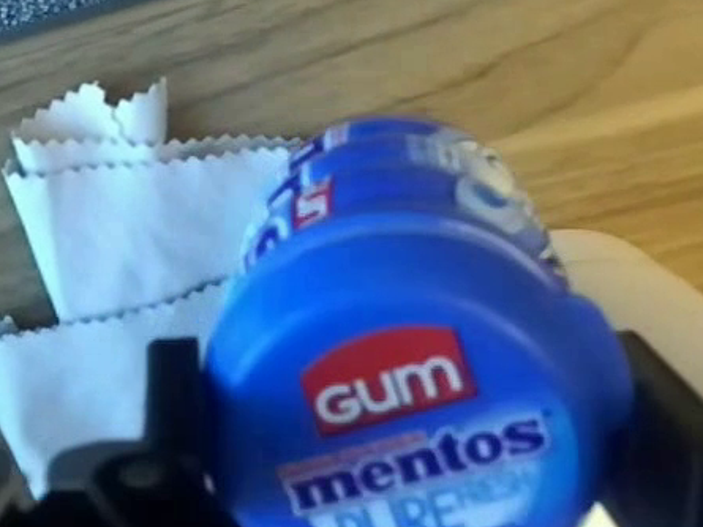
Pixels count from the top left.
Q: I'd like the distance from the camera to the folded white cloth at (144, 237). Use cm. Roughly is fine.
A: 26
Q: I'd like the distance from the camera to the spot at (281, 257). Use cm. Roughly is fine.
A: 15
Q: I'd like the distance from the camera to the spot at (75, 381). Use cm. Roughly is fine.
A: 27
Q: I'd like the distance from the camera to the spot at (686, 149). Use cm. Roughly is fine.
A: 27
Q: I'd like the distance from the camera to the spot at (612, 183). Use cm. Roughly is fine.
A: 27
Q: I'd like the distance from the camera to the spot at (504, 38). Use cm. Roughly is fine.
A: 25
